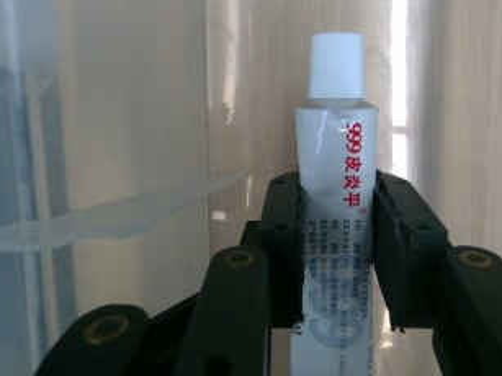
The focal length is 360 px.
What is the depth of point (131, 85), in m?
0.14
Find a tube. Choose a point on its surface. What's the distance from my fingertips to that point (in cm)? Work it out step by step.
Where the fingertips would meet: at (334, 200), depth ≈ 11.2 cm
Tube: at (334, 118), depth ≈ 9.0 cm
Ahead = object depth − fingertip depth = 9.0 − 11.2 = -2.2 cm
Right of the fingertips ≈ -0.2 cm
Down from the fingertips ≈ -2.2 cm
Distance = √(ahead² + right² + down²) = √((-2.2)² + (-0.2)² + (-2.2)²) = 3.1 cm
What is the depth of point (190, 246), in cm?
15.0
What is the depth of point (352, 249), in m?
0.10
